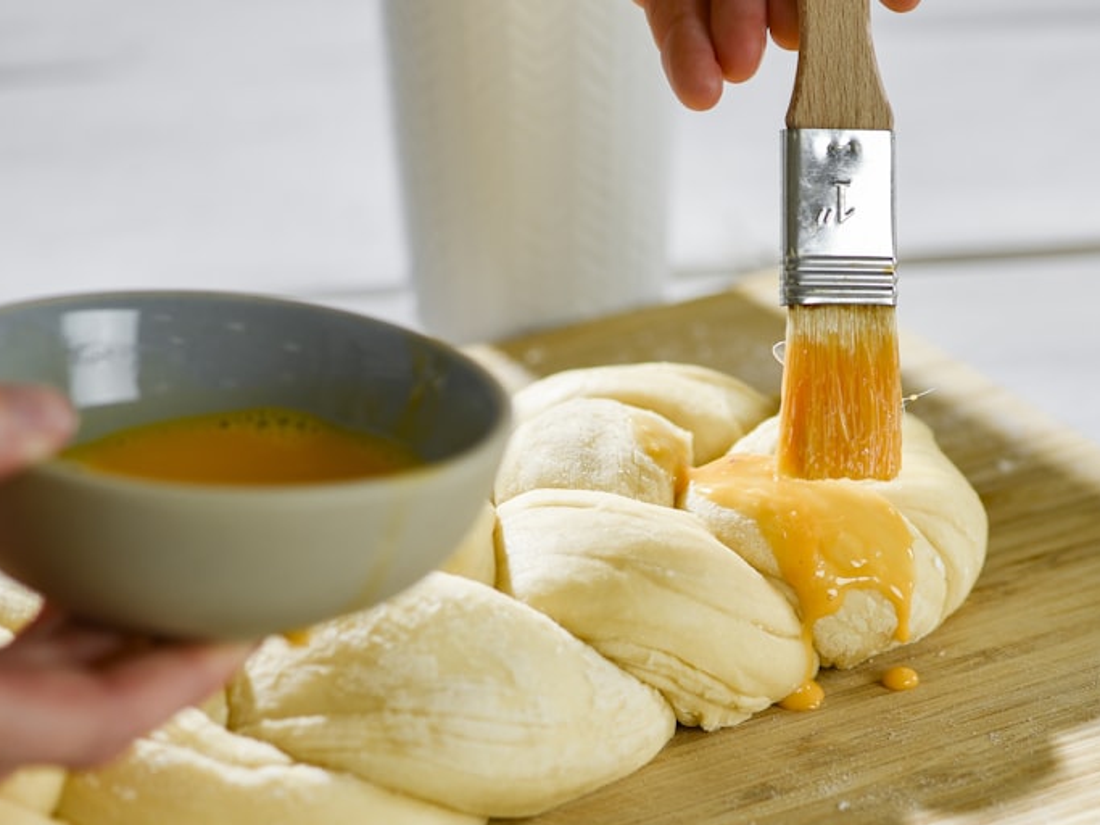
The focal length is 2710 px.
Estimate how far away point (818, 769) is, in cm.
61.4
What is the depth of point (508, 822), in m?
0.59
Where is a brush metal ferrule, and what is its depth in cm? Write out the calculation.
Position in the image: (839, 218)
Edges: (836, 129), (839, 303)
Size in pixels = √((839 − 836)² + (303 − 129)²) = 174 px
Physical size ≈ 4.0 cm
Distance = focal length × physical size ÷ size in pixels = 2710 × 4.0 ÷ 174 = 62.3 cm
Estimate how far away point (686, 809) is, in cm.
59.9
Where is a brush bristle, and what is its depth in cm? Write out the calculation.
Position in the image: (841, 393)
Edges: (839, 476), (843, 306)
Size in pixels = √((843 − 839)² + (476 − 306)²) = 170 px
Physical size ≈ 4.0 cm
Distance = focal length × physical size ÷ size in pixels = 2710 × 4.0 ÷ 170 = 63.8 cm
